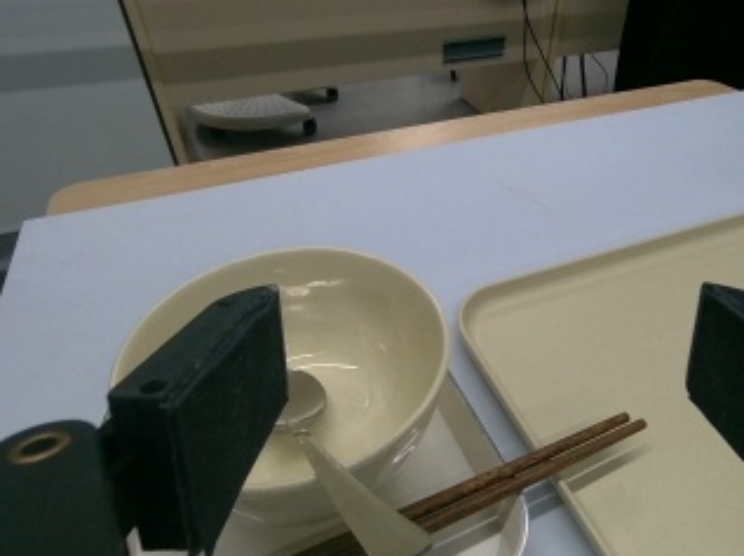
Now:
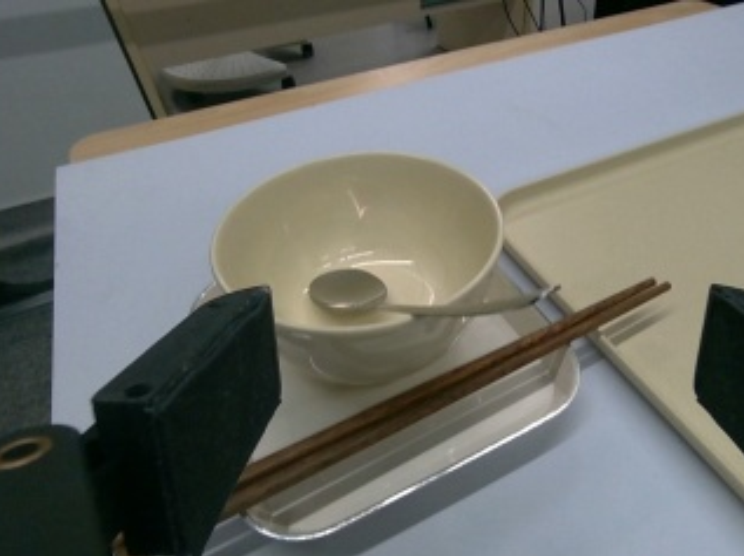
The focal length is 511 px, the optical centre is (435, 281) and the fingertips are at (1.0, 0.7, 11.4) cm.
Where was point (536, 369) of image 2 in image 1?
[482, 516]
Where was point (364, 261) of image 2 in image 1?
[309, 363]
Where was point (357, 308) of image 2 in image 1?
[292, 426]
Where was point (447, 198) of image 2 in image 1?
[398, 305]
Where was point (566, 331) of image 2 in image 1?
[518, 476]
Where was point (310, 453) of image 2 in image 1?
out of view
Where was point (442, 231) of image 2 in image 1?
[392, 341]
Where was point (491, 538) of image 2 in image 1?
out of view
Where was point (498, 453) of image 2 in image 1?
out of view
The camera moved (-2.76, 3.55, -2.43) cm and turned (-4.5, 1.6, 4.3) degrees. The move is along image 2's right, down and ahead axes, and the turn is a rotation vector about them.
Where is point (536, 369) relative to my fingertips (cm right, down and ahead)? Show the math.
In image 1: (482, 516)
Lens distortion: small
Corrected for the turn = (482, 516) rotated by (4.5, -1.6, -4.3) degrees = (482, 465)
Shift in y = 465 - 369 = 96 px
Pixels from centre = 465 - 281 = 184 px
Depth = (focal length * move down - pixels from centre * move ahead) / shift = (511 * 3.55 - 184 * (-2.43)) / 96 = (1814.05 - (-447.12)) / 96 = 2261.17 / 96 = 23.6 cm
Right of the camera = (x - centre x) * depth / focal length = (536 - 435) * 23.6 / 511 = 4.7 cm
Down from the camera = (y - centre y) * depth / focal length = (369 - 281) * 23.6 / 511 = 4.1 cm
From the fingertips = (right, down, depth) - fingertips = (4.7, 4.1, 23.6) - (1.0, 0.7, 11.4) = (3.7, 3.4, 12.2) cm
Would the fingertips close on that exact spot? no
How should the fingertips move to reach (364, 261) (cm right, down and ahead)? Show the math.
In image 1: (309, 363)
Lens distortion: small
Corrected for the turn = (309, 363) rotated by (4.5, -1.6, -4.3) degrees = (300, 332)
Shift in y = 332 - 261 = 71 px
Pixels from centre = 332 - 281 = 51 px
Depth = (focal length * move down - pixels from centre * move ahead) / shift = (511 * 3.55 - 51 * (-2.43)) / 71 = (1814.05 - (-123.93)) / 71 = 1937.98 / 71 = 27.3 cm
Right of the camera = (x - centre x) * depth / focal length = (364 - 435) * 27.3 / 511 = -3.8 cm
Down from the camera = (y - centre y) * depth / focal length = (261 - 281) * 27.3 / 511 = -1.1 cm
From the fingertips = (right, down, depth) - fingertips = (-3.8, -1.1, 27.3) - (1.0, 0.7, 11.4) = (-4.8, -1.8, 15.9) cm
Would the fingertips close on that exact spot? no
